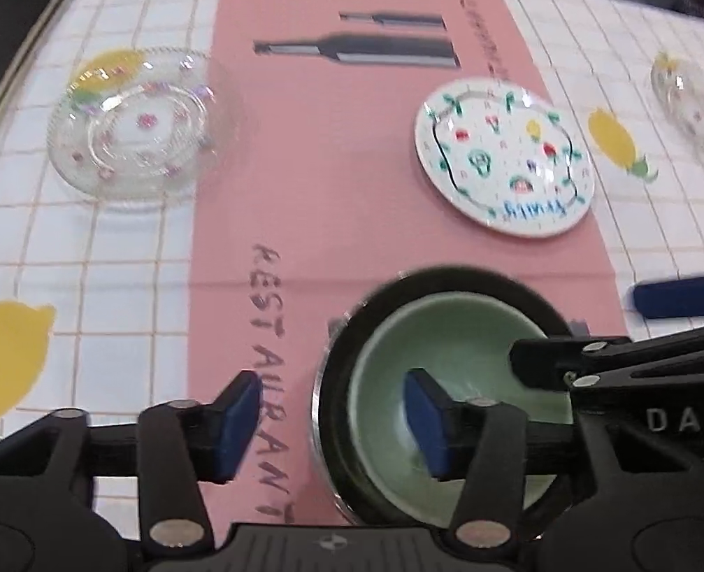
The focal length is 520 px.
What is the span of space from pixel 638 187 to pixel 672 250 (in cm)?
6.2

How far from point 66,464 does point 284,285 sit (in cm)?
24.5

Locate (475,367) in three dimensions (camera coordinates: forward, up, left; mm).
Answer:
(212, -34, -51)

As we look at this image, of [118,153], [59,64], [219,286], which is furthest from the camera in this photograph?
[59,64]

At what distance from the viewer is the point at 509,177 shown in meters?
0.366

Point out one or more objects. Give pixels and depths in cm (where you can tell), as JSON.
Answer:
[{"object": "dark metal bowl", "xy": [337, 349], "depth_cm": 20.1}, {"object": "painted plate", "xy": [503, 158], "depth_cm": 37.2}, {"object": "glass plate", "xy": [133, 130]}, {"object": "tablecloth", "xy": [1, 238], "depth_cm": 30.2}, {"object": "green bowl", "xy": [459, 349], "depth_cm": 21.3}, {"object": "desk", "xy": [119, 280], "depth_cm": 30.2}]

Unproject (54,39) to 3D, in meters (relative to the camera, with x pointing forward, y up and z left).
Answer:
(0.383, 0.223, 0.272)

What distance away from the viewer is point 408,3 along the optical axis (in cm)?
45.1

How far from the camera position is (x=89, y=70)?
1.213 feet

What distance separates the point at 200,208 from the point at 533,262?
8.93 inches

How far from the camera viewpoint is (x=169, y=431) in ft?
0.295

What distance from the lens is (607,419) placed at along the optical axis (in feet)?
0.307

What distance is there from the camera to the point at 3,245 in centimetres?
30.0

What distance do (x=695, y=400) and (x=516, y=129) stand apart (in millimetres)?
337

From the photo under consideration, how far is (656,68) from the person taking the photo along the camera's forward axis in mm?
462

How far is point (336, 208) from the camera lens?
0.343 meters

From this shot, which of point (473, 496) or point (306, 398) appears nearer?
point (473, 496)

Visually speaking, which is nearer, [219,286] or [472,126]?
[219,286]
